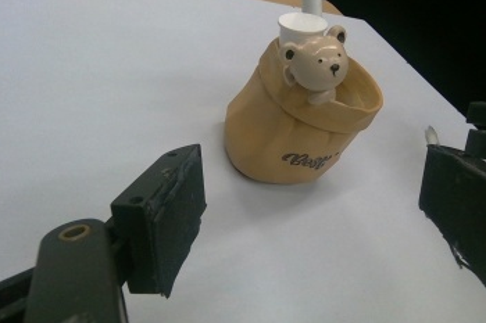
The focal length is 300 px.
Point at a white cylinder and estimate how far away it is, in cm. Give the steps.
Position in the image: (303, 25)
Edges: (281, 29), (327, 26)
Span in pixels = √((327 − 281)² + (29 − 26)²) = 46 px
True span ≈ 2.4 cm
Depth = focal length × true span ÷ span in pixels = 300 × 2.4 ÷ 46 = 15.7 cm
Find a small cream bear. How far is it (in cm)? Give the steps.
Position in the image: (315, 60)
Edges: (311, 38), (323, 101)
Span in pixels = √((323 − 311)² + (101 − 38)²) = 64 px
True span ≈ 3.0 cm
Depth = focal length × true span ÷ span in pixels = 300 × 3.0 ÷ 64 = 14.1 cm
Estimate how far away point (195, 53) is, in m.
0.264
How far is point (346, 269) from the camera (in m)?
0.189
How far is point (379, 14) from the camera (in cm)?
119.7
